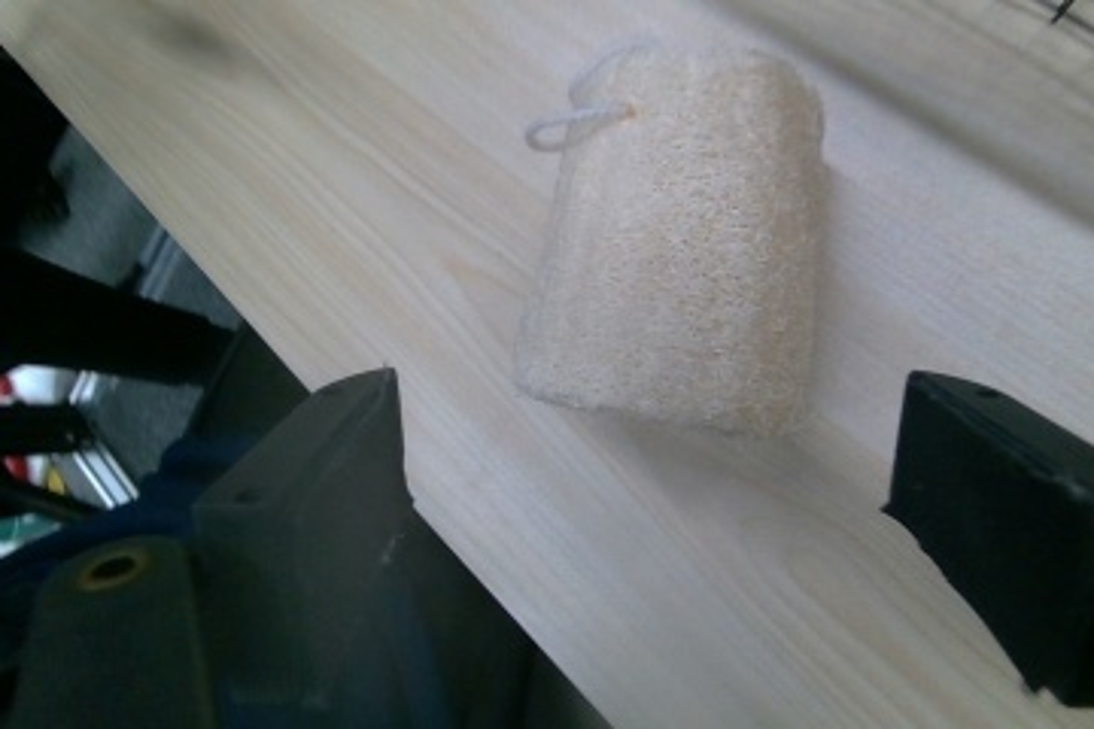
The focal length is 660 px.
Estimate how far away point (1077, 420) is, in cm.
15.1
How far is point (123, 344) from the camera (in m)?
0.447
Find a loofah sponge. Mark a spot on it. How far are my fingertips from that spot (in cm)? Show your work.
Where the fingertips would meet: at (640, 402), depth ≈ 11.2 cm
Loofah sponge: at (667, 320), depth ≈ 12.7 cm
Forward = object depth - fingertip depth = 12.7 - 11.2 = 1.5 cm
Right of the fingertips ≈ 0.6 cm
Down from the fingertips ≈ -1.5 cm
Total distance = √(forward² + right² + down²) = √(1.5² + 0.6² + (-1.5)²) = 2.2 cm
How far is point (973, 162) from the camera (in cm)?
16.2
